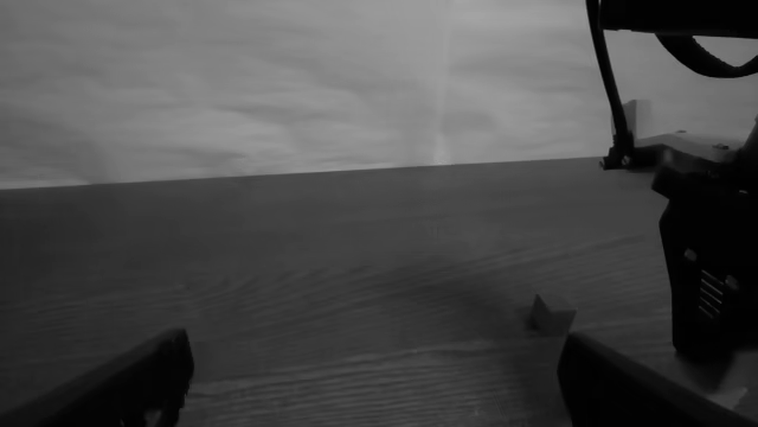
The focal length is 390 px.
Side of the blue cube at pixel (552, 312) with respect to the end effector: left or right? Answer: right
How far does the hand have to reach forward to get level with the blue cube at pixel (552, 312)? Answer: 0.201 m
